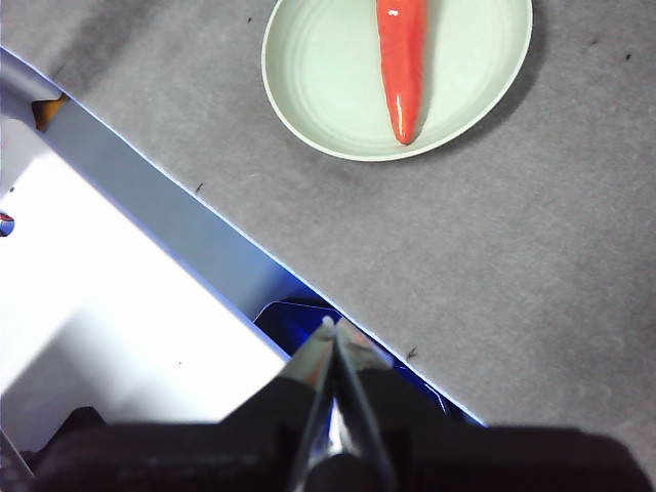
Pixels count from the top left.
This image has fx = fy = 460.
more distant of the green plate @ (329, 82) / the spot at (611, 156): The green plate @ (329, 82)
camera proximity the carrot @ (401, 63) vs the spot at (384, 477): The spot at (384, 477)
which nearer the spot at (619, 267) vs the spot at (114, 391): The spot at (619, 267)
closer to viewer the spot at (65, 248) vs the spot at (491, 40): The spot at (491, 40)
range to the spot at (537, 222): 30.3 cm
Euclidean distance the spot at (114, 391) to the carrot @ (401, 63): 32.9 cm
